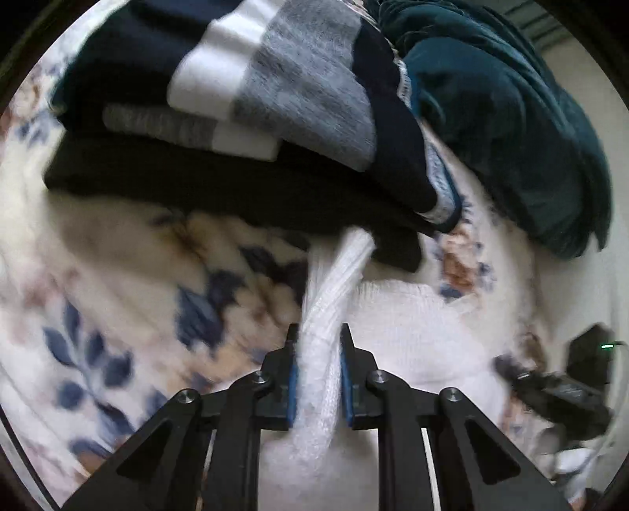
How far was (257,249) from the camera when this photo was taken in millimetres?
145

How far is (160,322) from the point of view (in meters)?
0.106

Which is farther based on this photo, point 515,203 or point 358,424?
point 515,203

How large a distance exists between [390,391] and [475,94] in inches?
15.89

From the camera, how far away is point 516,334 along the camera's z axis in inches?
12.66

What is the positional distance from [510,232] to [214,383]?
1.967 feet

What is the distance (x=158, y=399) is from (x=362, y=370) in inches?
4.34

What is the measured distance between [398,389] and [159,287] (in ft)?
0.408

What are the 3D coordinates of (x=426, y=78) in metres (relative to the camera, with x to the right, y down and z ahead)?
(0.178, -0.300, 0.272)

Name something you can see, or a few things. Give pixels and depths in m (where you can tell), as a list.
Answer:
- floral blanket (130,276): 0.103 m
- green light (607,346)
- white knit garment (397,329)
- dark teal velvet blanket (510,130)

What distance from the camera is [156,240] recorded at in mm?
114

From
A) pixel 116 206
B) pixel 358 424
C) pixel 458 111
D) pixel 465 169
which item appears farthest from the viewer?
pixel 465 169

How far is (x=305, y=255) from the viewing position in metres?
0.159

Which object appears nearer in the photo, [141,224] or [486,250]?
[141,224]

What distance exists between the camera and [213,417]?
63 millimetres

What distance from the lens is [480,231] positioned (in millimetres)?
314

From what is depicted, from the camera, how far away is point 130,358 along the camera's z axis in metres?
0.093

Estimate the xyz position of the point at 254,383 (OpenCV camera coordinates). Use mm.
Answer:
(-21, 42, 74)
